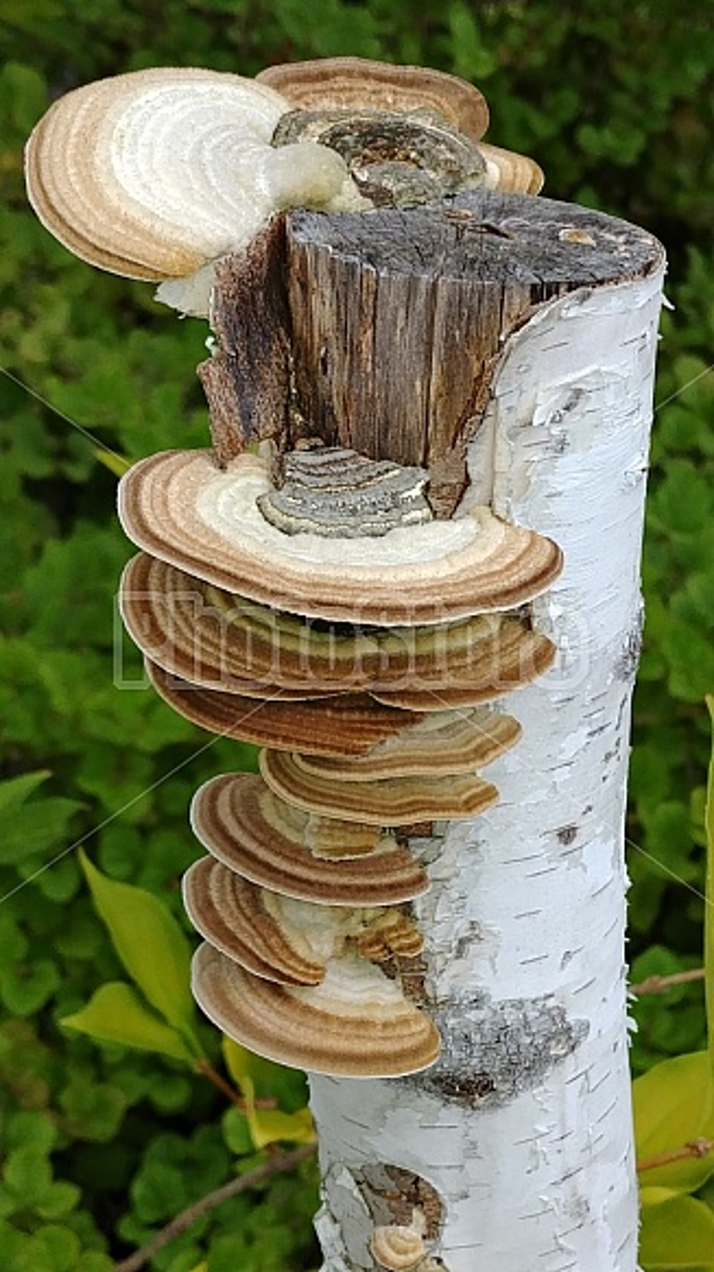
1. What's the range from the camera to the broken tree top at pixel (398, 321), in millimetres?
545 millimetres.
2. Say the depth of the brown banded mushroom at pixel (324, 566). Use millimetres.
518 millimetres.
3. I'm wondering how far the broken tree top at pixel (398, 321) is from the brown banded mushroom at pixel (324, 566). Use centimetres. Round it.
8 centimetres.
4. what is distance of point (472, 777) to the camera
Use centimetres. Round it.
57 centimetres.
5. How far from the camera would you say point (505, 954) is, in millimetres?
605 millimetres.
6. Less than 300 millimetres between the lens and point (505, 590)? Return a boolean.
False
